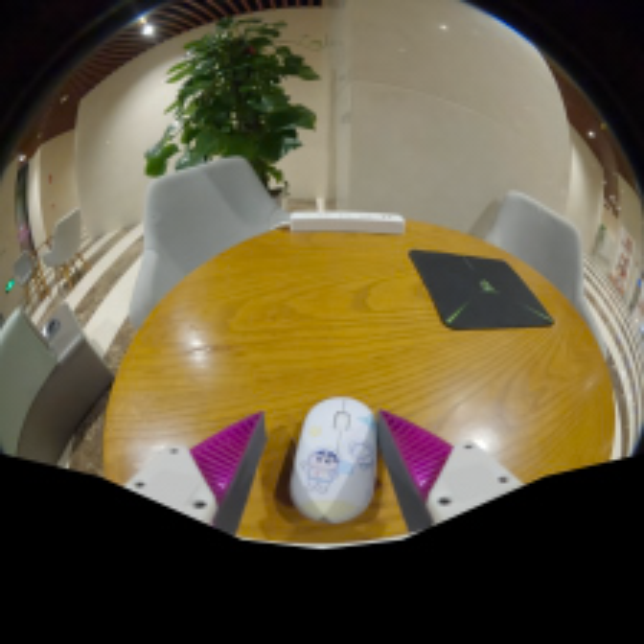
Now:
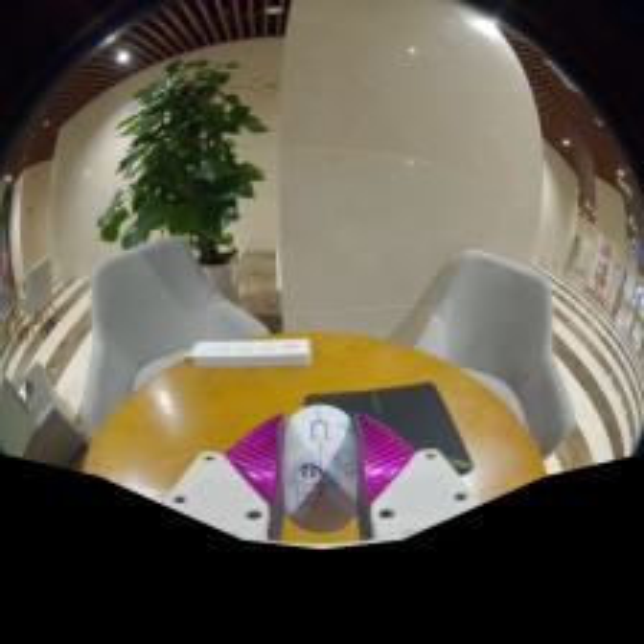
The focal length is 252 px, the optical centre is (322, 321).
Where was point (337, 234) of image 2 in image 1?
[402, 158]
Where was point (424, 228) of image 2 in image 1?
[474, 165]
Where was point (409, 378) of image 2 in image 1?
[487, 255]
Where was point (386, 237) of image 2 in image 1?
[443, 167]
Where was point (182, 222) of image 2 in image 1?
[239, 151]
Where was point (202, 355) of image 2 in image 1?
[300, 218]
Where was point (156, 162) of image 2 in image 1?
[211, 99]
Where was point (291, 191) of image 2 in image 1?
[362, 117]
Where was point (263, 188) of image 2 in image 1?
[302, 138]
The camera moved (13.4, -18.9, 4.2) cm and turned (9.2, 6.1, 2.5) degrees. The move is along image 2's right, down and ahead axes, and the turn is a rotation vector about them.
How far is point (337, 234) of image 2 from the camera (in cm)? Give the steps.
Match in image 1: (402, 158)
Lens distortion: too large to triangulate
Estimated depth ≈ 83.6 cm
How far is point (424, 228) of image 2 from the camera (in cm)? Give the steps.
Match in image 1: (474, 165)
Lens distortion: too large to triangulate
Estimated depth ≈ 87.7 cm
